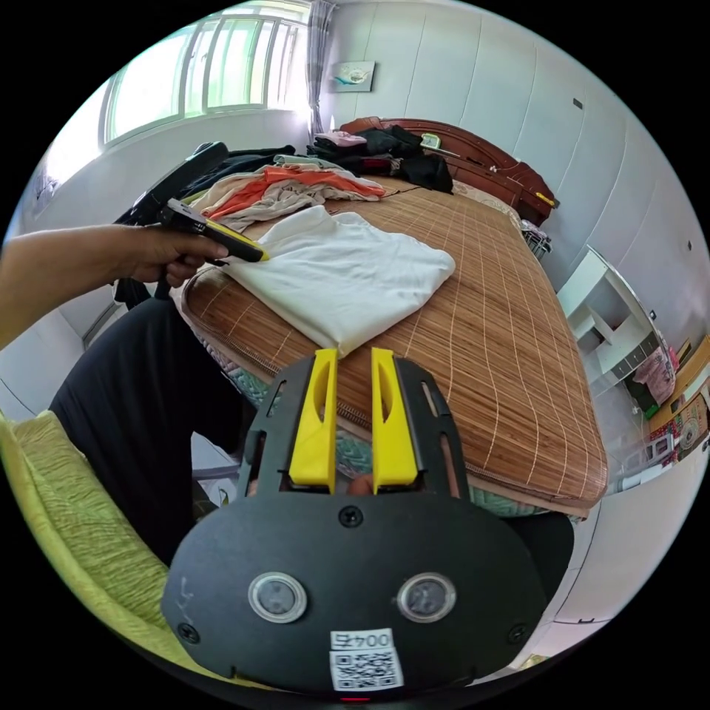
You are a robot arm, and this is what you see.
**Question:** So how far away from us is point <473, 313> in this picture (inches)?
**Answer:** 15.0

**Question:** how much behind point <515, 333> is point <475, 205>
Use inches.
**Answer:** 34.2

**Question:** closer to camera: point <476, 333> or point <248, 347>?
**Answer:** point <248, 347>

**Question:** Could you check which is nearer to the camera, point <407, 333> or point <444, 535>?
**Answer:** point <444, 535>

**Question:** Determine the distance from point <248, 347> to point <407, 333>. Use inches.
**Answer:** 8.5

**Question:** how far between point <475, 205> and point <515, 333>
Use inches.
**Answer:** 63.6

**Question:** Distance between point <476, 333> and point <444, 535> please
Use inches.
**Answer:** 14.8

